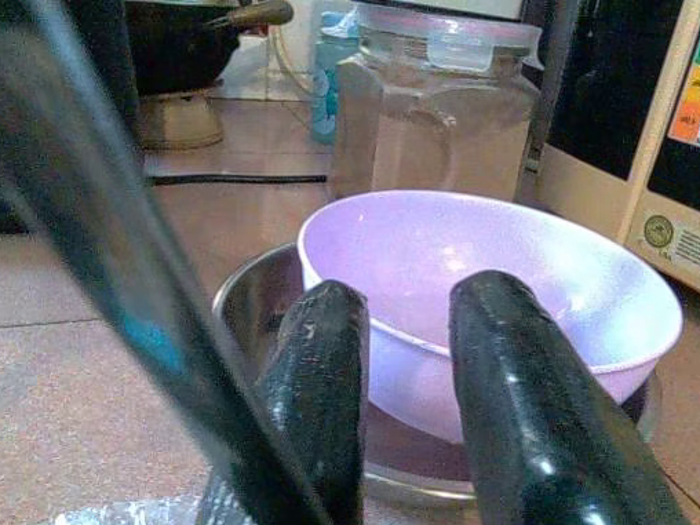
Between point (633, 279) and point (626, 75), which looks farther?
point (626, 75)

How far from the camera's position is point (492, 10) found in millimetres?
325

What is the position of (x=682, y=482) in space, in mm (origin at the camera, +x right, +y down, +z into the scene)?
(126, 83, 203)

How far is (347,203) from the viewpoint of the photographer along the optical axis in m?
0.250

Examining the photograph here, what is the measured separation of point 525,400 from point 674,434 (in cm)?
20.8

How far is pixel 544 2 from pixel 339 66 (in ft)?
0.477

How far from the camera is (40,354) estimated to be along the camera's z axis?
0.242 metres

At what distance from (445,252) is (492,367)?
19.4 centimetres

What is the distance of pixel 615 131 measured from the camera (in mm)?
336

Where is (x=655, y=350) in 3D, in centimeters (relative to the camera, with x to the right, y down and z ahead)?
(9.4, 2.7, 16.6)

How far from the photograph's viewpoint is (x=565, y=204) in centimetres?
38.2

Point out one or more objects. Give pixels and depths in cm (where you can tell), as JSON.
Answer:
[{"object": "purple bowl", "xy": [478, 265]}, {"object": "steel plate", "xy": [251, 301], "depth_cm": 23.4}]

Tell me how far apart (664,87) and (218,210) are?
0.967 ft

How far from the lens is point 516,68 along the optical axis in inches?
12.99

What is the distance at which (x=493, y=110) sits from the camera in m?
0.327

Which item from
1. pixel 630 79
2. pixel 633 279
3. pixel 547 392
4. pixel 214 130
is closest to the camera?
pixel 547 392

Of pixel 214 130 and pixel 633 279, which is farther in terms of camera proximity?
pixel 214 130

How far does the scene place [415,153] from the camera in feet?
1.094
